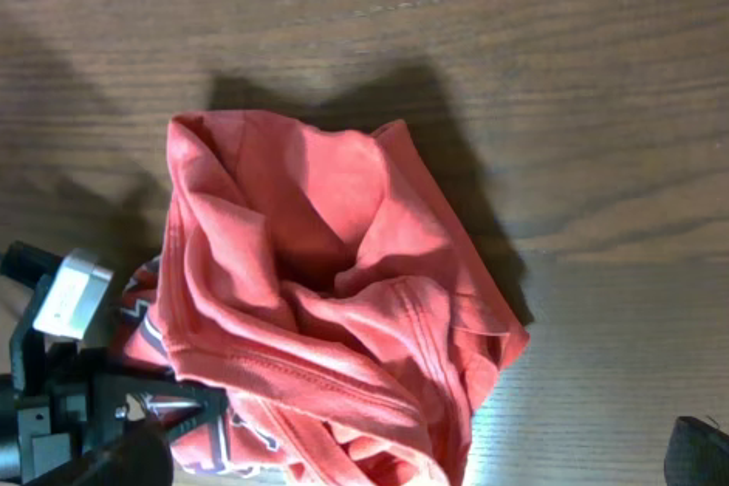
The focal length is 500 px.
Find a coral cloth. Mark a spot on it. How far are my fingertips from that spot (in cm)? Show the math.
Where the fingertips would meet: at (413, 460), depth ~ 9.5 cm
Coral cloth: at (314, 301), depth ~ 25.2 cm
Ahead = object depth - fingertip depth = 25.2 - 9.5 = 15.7 cm
Right of the fingertips ~ -5.0 cm
Down from the fingertips ~ -2.2 cm
Straight-line distance = sqrt(ahead**2 + right**2 + down**2) = sqrt(15.7**2 + (-5.0)**2 + (-2.2)**2) = 16.6 cm
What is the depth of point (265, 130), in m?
0.26
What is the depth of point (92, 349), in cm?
29.3
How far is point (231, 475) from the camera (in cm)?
36.9
